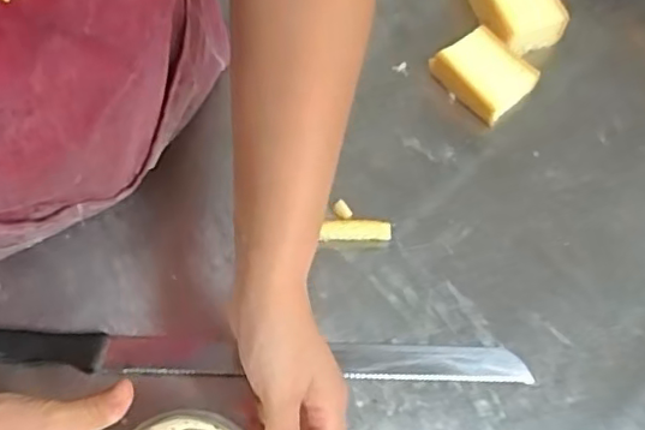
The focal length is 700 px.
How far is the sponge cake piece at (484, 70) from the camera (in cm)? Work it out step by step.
Edge pixels: (444, 47), (515, 107)
Actual size ≈ 7.8 cm
Size in the image = √((515 - 444)² + (107 - 47)²) = 93 px
Depth = focal length · actual size / size in the image = 700 · 7.8 / 93 = 58.7 cm
